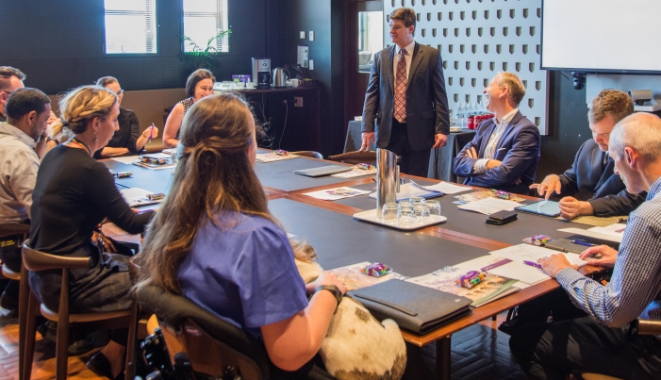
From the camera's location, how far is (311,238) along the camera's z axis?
2.85 metres

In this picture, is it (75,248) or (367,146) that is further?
(367,146)

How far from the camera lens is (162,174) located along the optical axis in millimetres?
4377

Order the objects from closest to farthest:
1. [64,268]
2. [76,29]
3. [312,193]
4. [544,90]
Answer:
[64,268], [312,193], [544,90], [76,29]

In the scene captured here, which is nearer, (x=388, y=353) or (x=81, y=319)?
(x=388, y=353)

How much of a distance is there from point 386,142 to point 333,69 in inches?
135

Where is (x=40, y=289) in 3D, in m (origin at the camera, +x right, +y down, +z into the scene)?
(-1.11, 0.38, 2.90)

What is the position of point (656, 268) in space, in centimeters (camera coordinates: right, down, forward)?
(89, 21, 200)

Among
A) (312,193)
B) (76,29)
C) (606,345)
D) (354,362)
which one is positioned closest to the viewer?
(354,362)

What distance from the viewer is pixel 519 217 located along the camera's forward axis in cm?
312

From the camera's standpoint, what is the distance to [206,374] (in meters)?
1.75

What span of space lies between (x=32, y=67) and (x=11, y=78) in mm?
3697

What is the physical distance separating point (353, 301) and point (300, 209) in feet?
4.67

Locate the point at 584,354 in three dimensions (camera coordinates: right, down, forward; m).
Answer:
(0.76, 0.49, 2.20)

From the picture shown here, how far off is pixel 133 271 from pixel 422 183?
1744mm

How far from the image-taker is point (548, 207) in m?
3.21

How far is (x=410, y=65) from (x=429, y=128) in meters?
0.47

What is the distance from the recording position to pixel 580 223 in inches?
118

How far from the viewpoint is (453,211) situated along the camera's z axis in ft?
10.7

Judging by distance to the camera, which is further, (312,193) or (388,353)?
(312,193)

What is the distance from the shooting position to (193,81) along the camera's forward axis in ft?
18.1

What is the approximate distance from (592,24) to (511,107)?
6.99 ft

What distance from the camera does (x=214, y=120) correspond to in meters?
1.79
